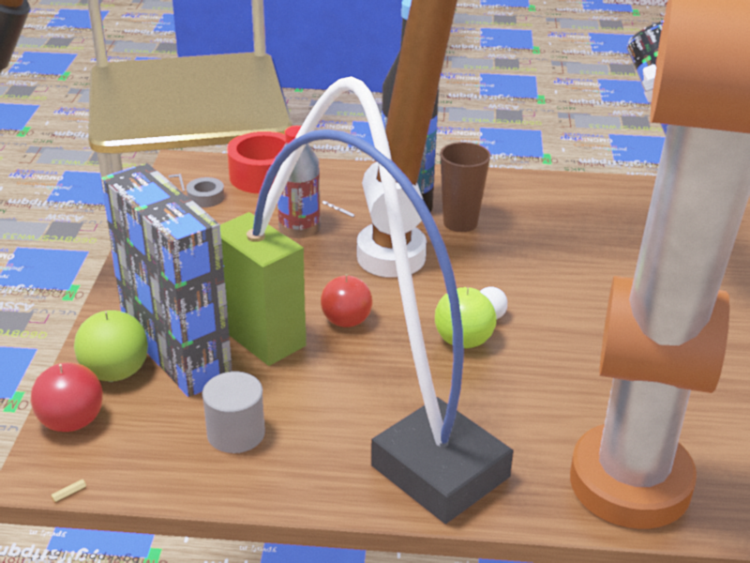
What's the z-distance of the point at (197,53) from the camera? Reply in plain English.
The scene depth at the point at (197,53) is 3.51 metres.
How far apart, point to point, are the cup at (463,184) and the bottle at (300,194)? Reply in plain English.
The bottle at (300,194) lies at a distance from the cup at (463,184) of about 0.22 metres.
Measure the point at (442,472) to the point at (409,39), straight line. Reply in plain English.
The point at (442,472) and the point at (409,39) sit about 0.50 metres from each other.
Length of the straight line joining the point at (283,230) and the point at (529,250)? Reply in plain English.
The real-world distance between the point at (283,230) and the point at (529,250) is approximately 0.33 metres.
